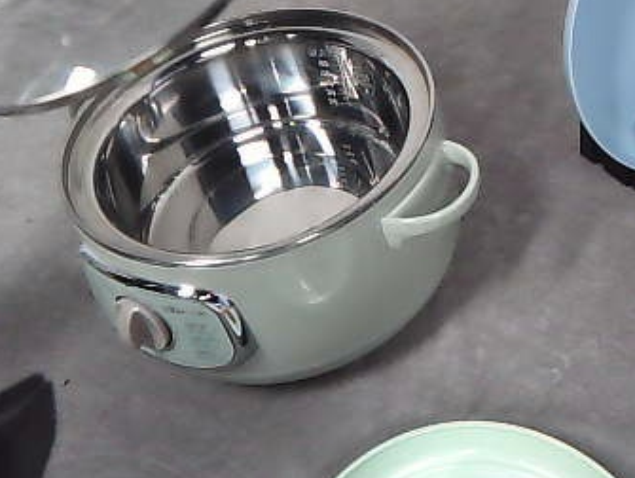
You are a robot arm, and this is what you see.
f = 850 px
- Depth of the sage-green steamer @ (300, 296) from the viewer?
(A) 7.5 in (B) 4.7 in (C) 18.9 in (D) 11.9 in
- C
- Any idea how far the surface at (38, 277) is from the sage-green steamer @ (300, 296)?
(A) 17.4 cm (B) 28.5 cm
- B
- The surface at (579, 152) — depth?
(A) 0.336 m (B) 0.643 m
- B
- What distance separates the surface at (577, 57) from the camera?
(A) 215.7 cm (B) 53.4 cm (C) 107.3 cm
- B
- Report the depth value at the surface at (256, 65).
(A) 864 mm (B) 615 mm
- B
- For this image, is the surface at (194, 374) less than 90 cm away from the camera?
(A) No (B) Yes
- B
